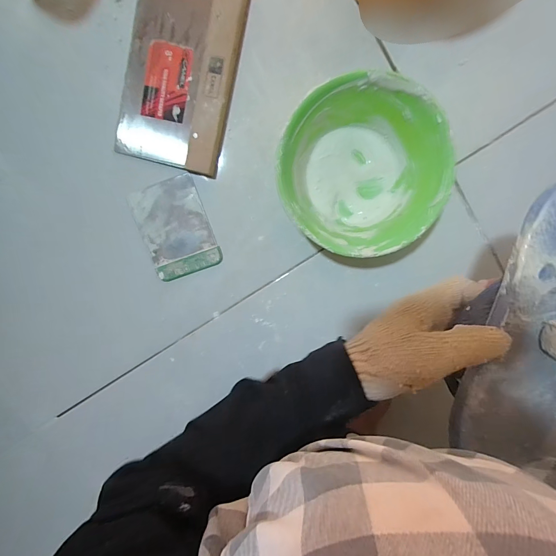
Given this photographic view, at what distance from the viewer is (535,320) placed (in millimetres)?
225

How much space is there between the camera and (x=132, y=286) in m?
0.564

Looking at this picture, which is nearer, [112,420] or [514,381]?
[514,381]

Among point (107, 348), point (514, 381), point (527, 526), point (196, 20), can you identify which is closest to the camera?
point (527, 526)

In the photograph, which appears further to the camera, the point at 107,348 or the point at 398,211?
the point at 107,348

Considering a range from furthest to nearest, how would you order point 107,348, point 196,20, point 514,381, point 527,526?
point 107,348 → point 196,20 → point 514,381 → point 527,526

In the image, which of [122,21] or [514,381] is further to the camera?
[122,21]

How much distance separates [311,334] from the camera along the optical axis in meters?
0.393

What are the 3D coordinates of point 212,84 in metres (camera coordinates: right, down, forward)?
(-0.070, -0.206, 0.334)

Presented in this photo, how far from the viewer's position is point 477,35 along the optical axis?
35.3cm

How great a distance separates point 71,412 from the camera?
0.419m

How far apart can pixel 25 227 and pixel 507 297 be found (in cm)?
49.0

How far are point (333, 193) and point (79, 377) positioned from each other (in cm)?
44.5

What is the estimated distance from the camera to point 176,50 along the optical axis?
338mm

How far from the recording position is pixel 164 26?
336 millimetres

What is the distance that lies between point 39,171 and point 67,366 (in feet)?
0.865

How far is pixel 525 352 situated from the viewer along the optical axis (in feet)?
0.759

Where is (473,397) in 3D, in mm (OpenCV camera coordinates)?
(145, 88, 231)

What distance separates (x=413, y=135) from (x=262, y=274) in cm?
22.7

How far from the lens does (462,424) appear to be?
23.7cm

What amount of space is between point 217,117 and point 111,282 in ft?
1.099

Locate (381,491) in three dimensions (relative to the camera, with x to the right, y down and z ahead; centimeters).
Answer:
(3.5, 7.2, 10.6)

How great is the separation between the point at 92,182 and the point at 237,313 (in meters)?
0.319
